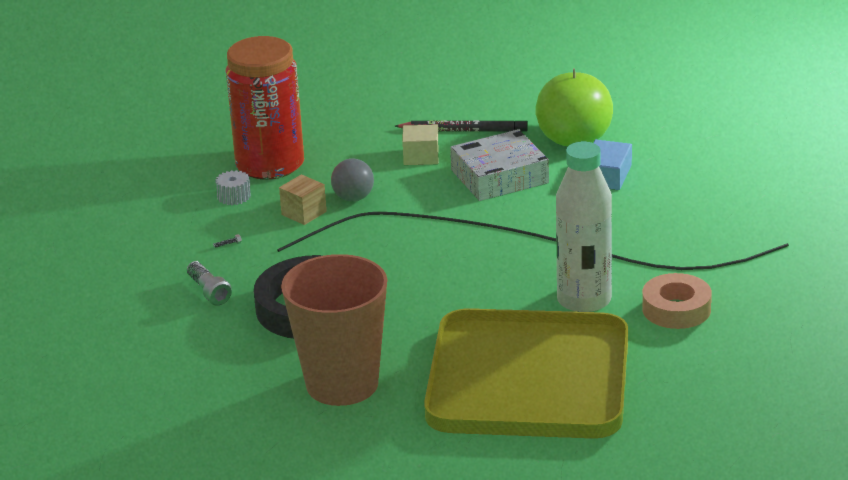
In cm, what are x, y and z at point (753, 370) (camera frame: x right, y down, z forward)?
(28.7, 11.3, 186.8)

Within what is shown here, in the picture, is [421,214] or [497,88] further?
[497,88]

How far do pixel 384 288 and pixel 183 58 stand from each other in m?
0.699

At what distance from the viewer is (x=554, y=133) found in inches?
85.96

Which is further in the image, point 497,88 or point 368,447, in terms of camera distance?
point 497,88

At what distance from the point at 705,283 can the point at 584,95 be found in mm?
299

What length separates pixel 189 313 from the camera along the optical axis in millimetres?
1982

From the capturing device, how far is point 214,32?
2472mm

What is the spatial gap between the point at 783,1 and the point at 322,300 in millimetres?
852

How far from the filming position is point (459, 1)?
251.3cm

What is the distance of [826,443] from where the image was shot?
1777 mm

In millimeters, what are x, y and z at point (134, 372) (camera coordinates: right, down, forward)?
(-257, 118, 1906)

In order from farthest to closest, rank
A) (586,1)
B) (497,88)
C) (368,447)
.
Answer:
1. (586,1)
2. (497,88)
3. (368,447)

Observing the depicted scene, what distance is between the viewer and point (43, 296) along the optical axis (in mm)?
2017

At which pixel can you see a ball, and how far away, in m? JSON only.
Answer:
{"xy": [352, 180], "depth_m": 2.111}

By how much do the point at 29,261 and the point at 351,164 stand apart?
12.85 inches

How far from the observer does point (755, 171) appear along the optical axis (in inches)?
84.83

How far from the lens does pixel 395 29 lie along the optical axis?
245.9 cm
